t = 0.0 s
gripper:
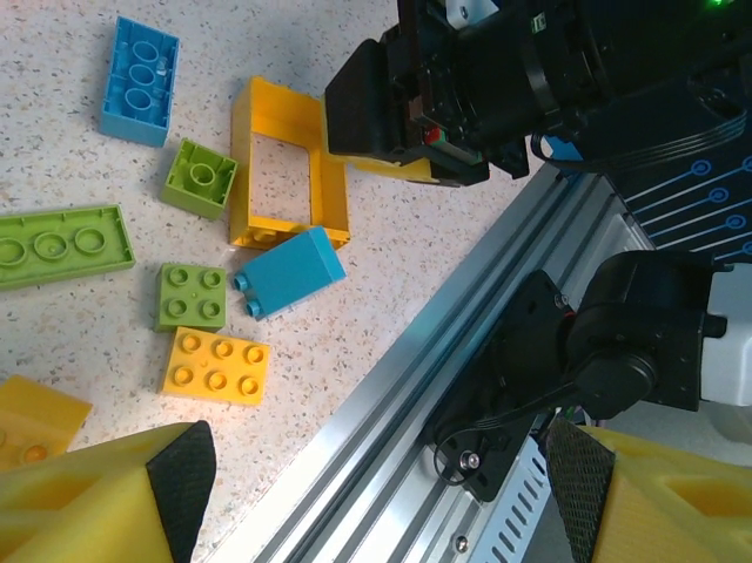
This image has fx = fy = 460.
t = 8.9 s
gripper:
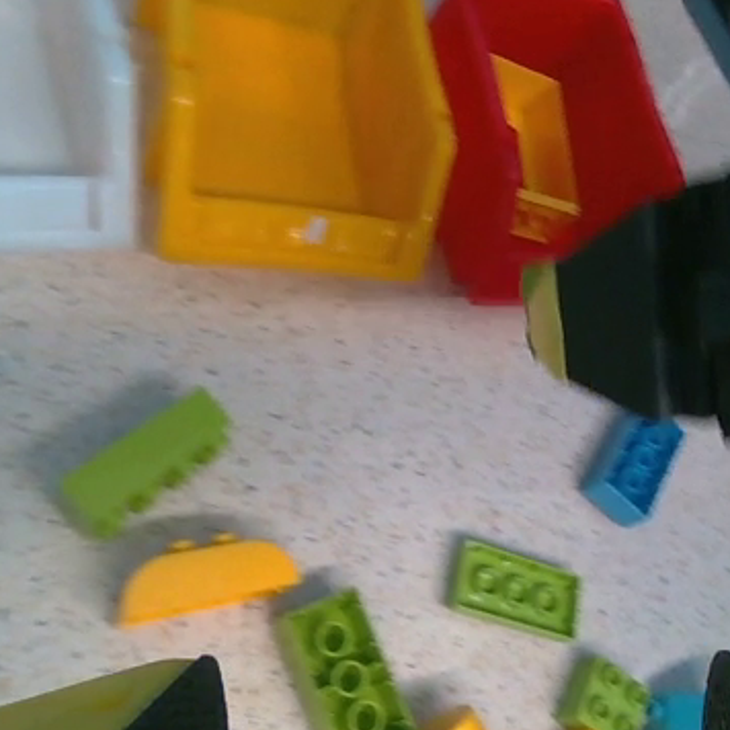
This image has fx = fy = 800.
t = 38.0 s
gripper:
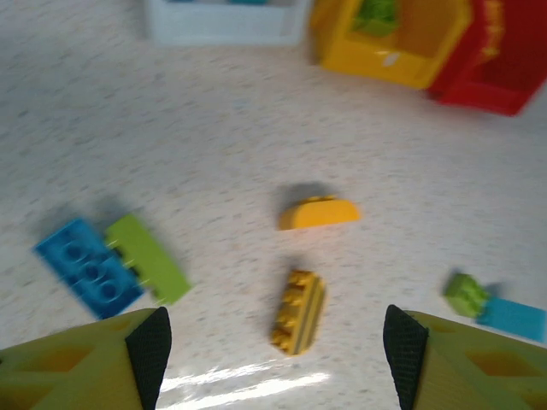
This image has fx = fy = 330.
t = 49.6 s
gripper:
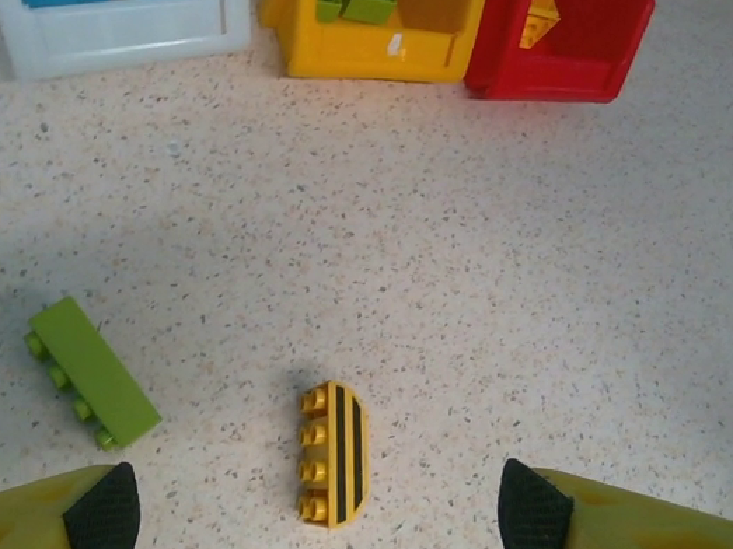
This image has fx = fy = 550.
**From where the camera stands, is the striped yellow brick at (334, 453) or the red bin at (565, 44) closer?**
the striped yellow brick

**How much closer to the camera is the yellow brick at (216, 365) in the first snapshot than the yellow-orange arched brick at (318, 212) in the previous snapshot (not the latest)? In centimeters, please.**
3.4 centimetres

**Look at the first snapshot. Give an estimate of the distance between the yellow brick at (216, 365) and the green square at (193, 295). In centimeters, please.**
3.7 centimetres

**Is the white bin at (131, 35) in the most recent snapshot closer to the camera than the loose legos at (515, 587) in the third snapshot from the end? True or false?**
true

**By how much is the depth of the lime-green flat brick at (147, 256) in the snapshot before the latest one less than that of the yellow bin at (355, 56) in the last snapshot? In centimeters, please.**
10.5 centimetres

